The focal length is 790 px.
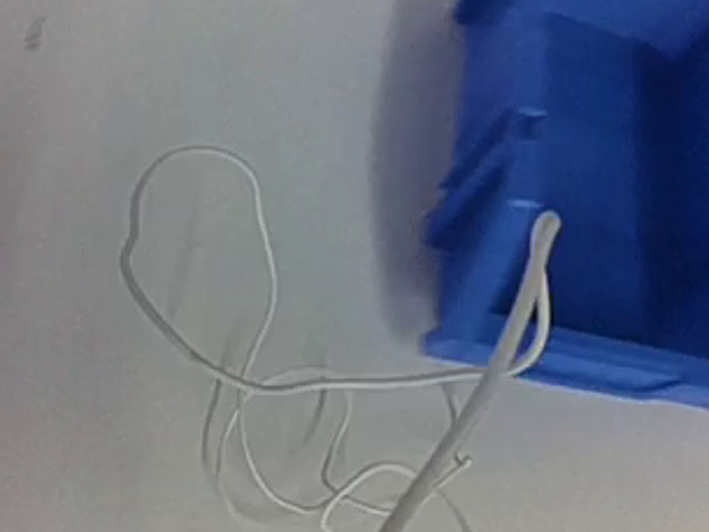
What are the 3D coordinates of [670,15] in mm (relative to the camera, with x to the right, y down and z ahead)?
(185, -143, 419)

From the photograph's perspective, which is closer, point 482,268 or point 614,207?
point 482,268

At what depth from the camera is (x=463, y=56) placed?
41.6 centimetres

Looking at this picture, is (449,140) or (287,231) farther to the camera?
(449,140)

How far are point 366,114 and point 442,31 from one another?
7.4 centimetres

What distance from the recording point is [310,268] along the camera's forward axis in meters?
0.356

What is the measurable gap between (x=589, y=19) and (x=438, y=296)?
20.0 cm

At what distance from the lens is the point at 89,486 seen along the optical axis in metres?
0.302

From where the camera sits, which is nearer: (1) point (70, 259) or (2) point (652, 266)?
(1) point (70, 259)

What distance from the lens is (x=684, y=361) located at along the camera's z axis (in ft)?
1.060

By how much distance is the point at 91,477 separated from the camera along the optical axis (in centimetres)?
30.4

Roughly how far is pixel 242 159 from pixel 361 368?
111mm

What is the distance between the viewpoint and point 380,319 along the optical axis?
0.357 metres

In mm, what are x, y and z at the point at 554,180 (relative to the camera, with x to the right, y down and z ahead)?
(103, -44, 399)

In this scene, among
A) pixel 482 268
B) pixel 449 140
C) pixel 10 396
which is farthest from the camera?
pixel 449 140

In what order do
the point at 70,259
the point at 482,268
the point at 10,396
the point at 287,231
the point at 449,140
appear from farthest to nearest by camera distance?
the point at 449,140 → the point at 287,231 → the point at 70,259 → the point at 10,396 → the point at 482,268

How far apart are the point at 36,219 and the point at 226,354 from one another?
0.103 meters

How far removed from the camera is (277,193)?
36.4 cm

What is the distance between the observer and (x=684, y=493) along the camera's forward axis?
0.367m

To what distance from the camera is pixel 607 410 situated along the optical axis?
1.216ft

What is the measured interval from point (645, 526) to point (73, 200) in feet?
1.017

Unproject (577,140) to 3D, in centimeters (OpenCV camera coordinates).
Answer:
(12.1, -6.7, 41.2)

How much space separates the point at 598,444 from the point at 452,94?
0.193 metres
